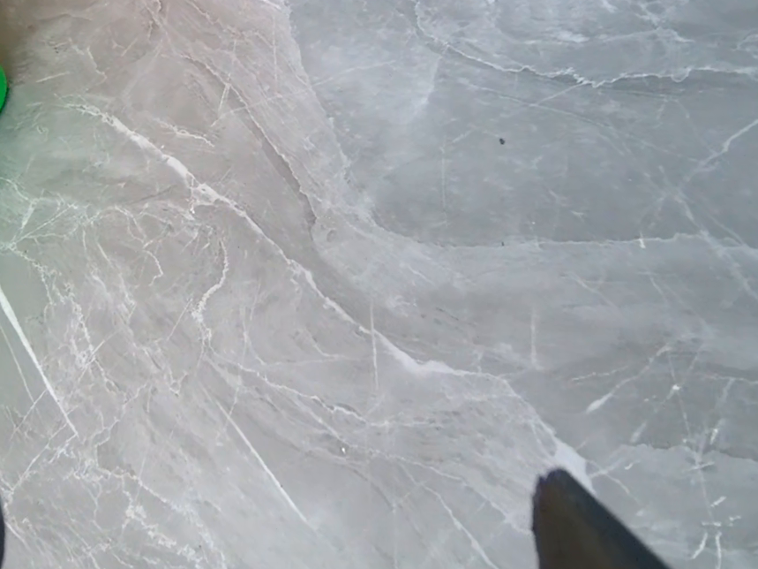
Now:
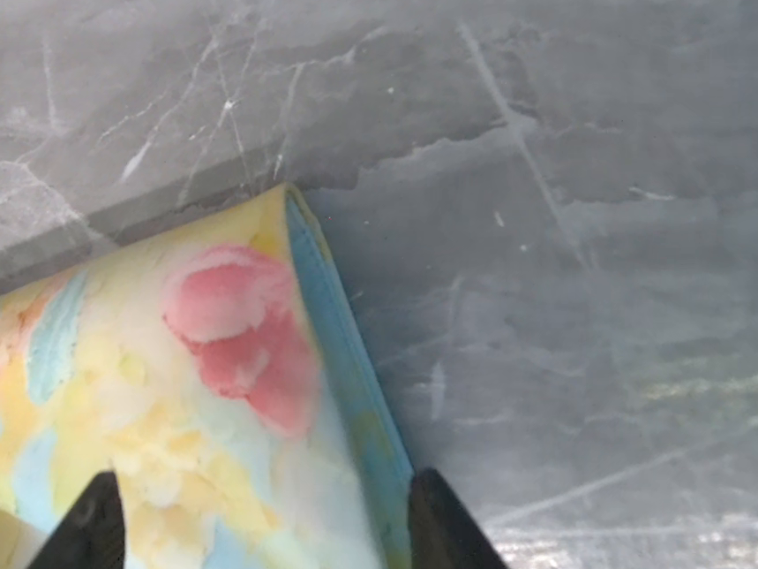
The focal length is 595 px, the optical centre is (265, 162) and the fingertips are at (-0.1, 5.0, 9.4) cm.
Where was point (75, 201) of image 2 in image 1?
[545, 415]
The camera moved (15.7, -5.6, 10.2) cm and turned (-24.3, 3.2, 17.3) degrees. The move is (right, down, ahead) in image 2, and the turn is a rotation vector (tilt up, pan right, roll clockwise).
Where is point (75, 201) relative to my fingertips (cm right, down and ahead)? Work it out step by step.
In image 1: (545, 415)
Lens distortion: small
Without the rotation = (545, 415) rotated by (24.3, -3.2, -17.3) degrees = (513, 69)
Disparity in x = 513 - 75 = 438 px
Pixels from centre = 513 - 265 = 248 px
Depth = (focal length * move right - pixels from centre * move ahead) / disparity = (595 * 15.7 - 248 * 10.2) / 438 = (9341.5 - 2529.6) / 438 = 6811.9 / 438 = 15.6 cm
Right of the camera = (x - centre x) * depth / focal length = (75 - 265) * 15.6 / 595 = -5.0 cm
Down from the camera = (y - centre y) * depth / focal length = (201 - 162) * 15.6 / 595 = 1.0 cm
Offset = (right, down, depth) - fingertips = (-5.0, 1.0, 15.6) - (-0.1, 5.0, 9.4) = (-4.9, -4.0, 6.2) cm
Between the fingers? no
